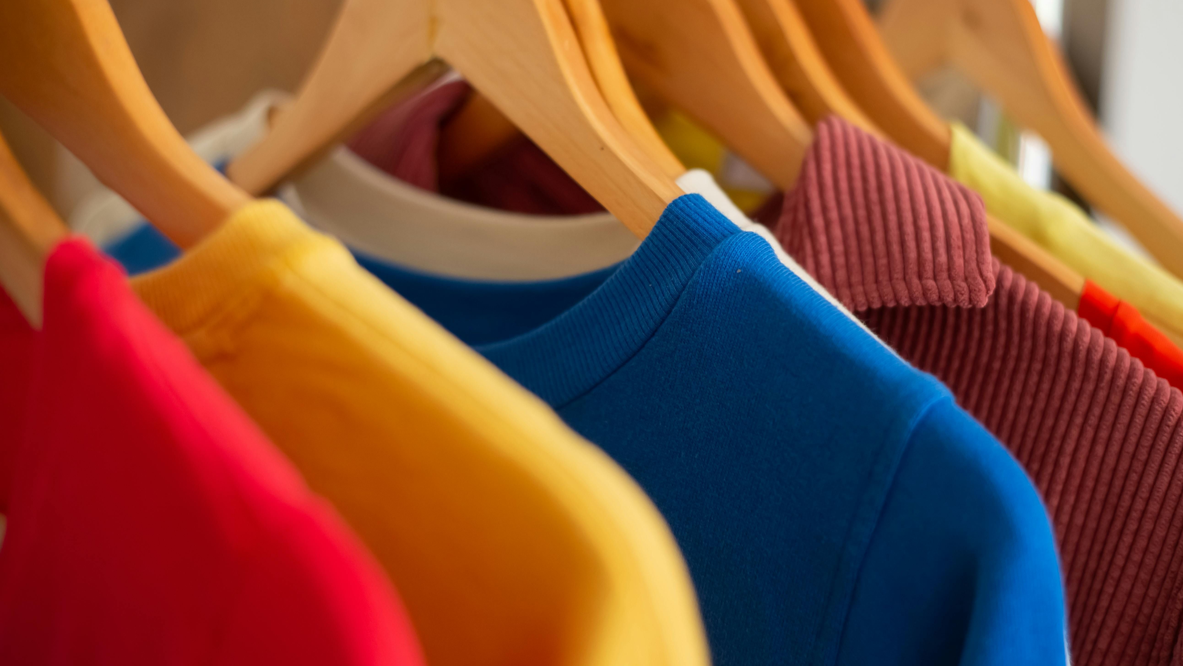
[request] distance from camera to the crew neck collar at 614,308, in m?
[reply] 0.64 meters
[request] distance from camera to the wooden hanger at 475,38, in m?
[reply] 0.72 meters
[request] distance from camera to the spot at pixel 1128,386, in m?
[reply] 0.65 meters
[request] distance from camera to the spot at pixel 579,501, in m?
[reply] 0.44 meters
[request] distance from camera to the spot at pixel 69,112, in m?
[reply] 0.65 meters
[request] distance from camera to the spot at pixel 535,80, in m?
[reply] 0.70 meters
